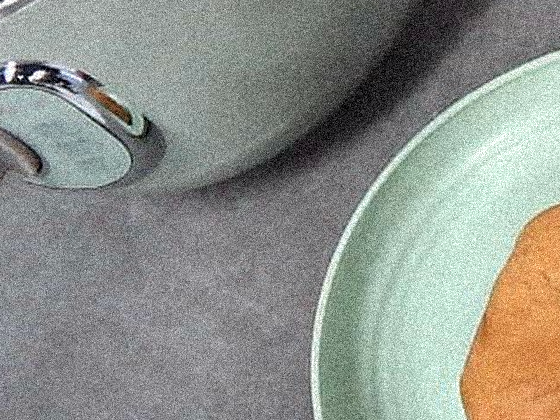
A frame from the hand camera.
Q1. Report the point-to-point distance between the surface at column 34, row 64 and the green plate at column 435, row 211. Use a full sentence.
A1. distance from the surface at column 34, row 64 to the green plate at column 435, row 211 is roughly 6 in

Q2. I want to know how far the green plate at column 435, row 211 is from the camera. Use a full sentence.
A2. The z-distance from the camera to the green plate at column 435, row 211 is 11 in.

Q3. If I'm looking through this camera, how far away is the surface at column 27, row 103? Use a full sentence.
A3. The image puts the surface at column 27, row 103 at a depth of 11 in.

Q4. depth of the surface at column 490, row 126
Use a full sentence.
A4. The camera is separated from the surface at column 490, row 126 by 11 in.

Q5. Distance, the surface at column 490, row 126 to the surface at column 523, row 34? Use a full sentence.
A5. In the real scene, the surface at column 490, row 126 and the surface at column 523, row 34 are separated by 2 in, point to point.

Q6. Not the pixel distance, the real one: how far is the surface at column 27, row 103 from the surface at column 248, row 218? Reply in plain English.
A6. Straight-line distance, the surface at column 27, row 103 to the surface at column 248, row 218: 4 in.

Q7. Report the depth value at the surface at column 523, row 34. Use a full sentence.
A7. In this image, the depth of the surface at column 523, row 34 is roughly 12 in.

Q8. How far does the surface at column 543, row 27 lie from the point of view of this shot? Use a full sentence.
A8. The distance between the lens and the surface at column 543, row 27 is 12 in.

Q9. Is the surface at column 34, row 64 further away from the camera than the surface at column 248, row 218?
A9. no

